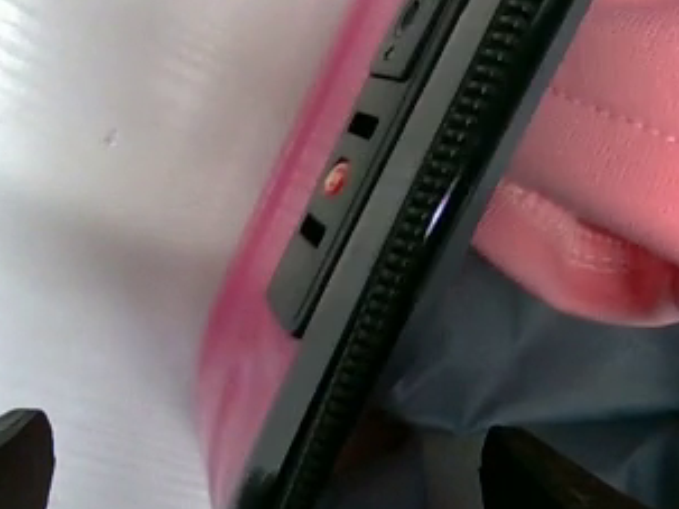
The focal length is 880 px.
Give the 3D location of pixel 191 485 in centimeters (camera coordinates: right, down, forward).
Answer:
(-3.9, 6.0, 22.4)

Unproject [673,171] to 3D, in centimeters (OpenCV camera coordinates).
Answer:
(3.9, -1.0, 10.7)

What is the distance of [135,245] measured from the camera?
0.21m

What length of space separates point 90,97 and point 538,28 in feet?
0.45

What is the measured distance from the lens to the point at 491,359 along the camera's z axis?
7.52 inches

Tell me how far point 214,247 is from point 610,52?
0.400 feet

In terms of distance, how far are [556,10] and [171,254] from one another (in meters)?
0.14

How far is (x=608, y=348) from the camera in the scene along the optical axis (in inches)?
7.70

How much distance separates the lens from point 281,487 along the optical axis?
9.0 cm

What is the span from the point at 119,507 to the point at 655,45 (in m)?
0.17

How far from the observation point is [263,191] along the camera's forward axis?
0.694ft

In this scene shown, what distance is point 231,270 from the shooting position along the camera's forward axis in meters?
0.21

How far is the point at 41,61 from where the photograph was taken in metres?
0.19

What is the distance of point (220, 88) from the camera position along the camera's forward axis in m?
0.20

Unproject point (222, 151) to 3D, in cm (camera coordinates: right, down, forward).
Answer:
(-2.7, -2.4, 20.7)

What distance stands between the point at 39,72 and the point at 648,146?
0.13m

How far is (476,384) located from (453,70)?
117mm

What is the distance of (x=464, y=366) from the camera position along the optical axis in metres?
0.19
